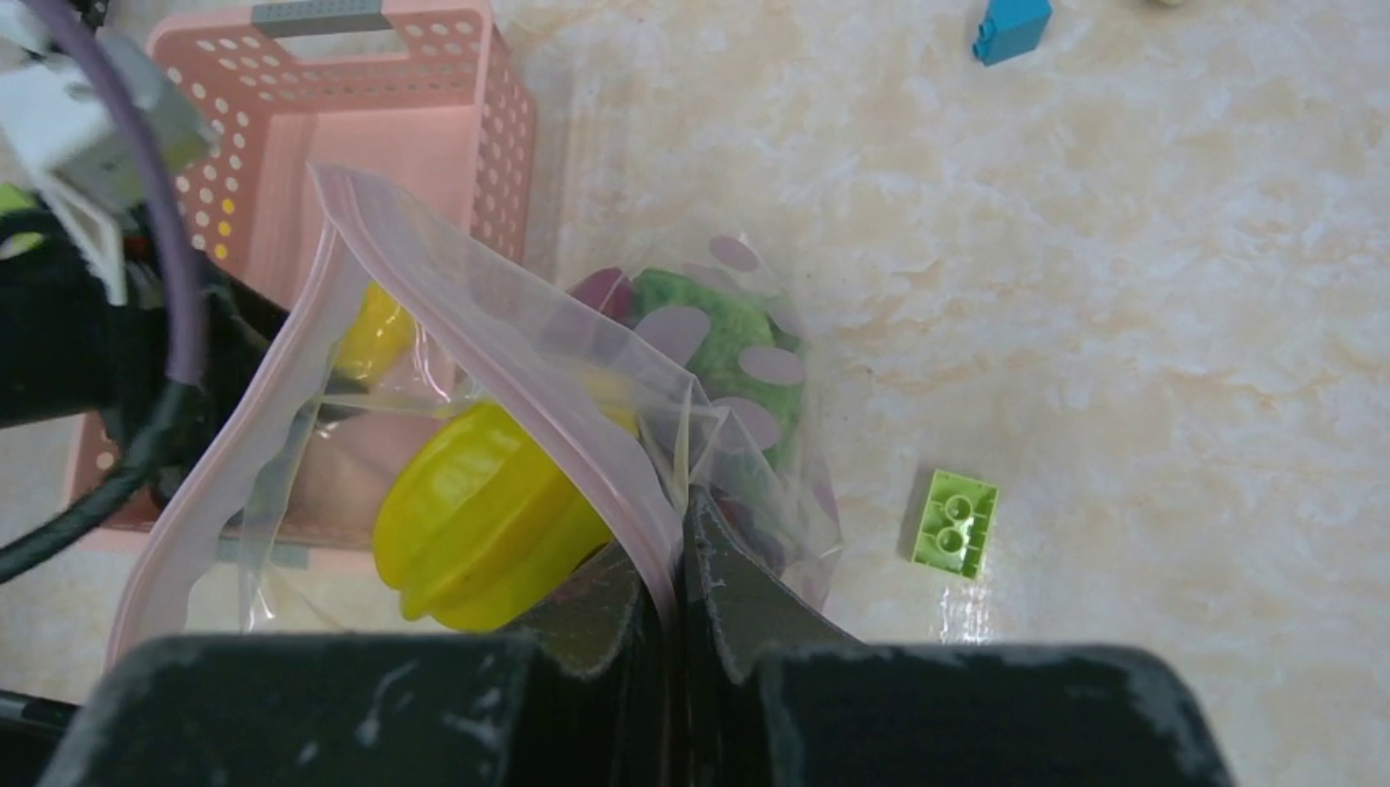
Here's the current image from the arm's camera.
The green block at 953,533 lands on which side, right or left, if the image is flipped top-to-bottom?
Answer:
Right
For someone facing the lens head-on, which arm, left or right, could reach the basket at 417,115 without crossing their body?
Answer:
Right
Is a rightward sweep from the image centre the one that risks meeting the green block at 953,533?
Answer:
Yes
